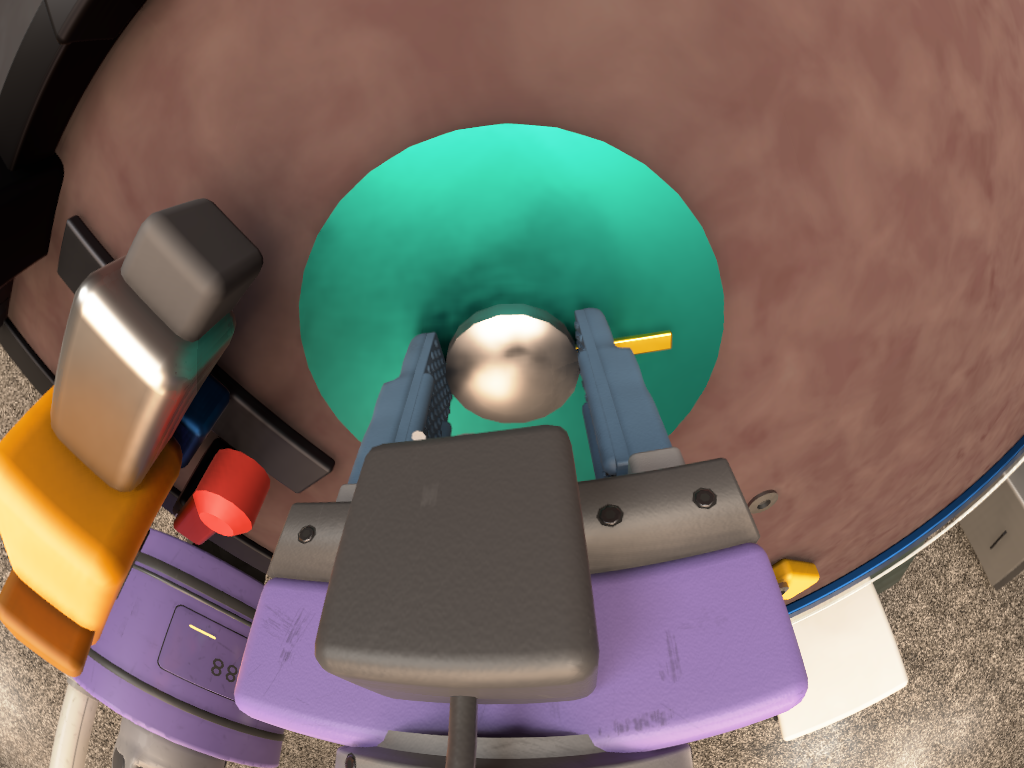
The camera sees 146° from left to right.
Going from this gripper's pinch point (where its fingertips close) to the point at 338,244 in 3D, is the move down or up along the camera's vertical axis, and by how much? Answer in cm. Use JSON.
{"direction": "up", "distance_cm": 3.7}

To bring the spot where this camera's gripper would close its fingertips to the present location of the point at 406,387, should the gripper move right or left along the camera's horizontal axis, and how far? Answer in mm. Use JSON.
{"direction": "left", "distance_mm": 33}

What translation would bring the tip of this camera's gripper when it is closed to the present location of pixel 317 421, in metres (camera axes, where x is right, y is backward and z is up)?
(-0.104, -0.040, -0.033)

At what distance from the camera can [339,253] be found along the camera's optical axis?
13.1cm

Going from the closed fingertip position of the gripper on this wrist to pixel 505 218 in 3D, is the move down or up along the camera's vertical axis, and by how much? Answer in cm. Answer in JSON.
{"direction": "up", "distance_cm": 4.2}

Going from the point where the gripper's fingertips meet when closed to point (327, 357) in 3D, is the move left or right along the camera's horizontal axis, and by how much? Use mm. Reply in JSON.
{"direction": "left", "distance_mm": 78}

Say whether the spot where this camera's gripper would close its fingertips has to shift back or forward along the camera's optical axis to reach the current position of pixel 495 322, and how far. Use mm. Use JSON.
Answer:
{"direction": "back", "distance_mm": 19}

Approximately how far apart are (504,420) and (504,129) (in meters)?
0.111

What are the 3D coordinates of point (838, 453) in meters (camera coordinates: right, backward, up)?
(0.242, -0.226, -0.052)

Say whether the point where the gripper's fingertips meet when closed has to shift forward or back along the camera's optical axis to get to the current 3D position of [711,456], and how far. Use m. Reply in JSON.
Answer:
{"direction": "forward", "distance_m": 0.061}

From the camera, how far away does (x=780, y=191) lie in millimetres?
124

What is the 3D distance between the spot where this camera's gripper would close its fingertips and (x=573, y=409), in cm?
4.2

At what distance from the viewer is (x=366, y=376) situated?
0.541 ft

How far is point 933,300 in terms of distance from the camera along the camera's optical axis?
145mm

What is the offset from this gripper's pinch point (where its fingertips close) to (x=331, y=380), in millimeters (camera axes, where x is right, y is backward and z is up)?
(-79, -8, -12)

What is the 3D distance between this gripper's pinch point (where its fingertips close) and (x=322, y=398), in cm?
10.2

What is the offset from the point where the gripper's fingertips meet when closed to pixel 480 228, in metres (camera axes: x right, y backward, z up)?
(-0.010, 0.030, 0.039)

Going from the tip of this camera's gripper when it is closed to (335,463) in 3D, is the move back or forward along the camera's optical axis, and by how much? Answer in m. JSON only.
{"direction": "forward", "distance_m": 0.061}

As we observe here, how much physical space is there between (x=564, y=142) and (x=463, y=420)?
123mm

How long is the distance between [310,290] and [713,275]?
155 mm
